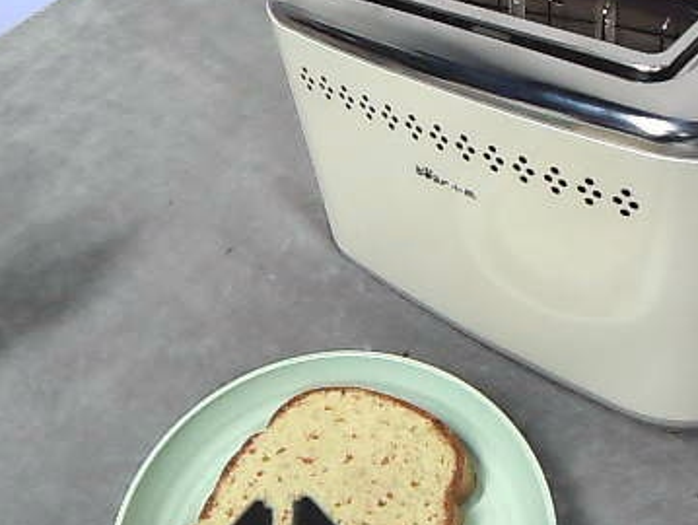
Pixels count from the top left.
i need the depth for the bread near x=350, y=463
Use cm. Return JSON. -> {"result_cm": 39.9}
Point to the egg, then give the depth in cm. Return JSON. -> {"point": null, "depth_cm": null}
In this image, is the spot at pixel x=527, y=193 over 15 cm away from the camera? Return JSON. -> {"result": true}
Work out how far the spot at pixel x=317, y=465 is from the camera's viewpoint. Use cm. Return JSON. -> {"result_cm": 40.1}
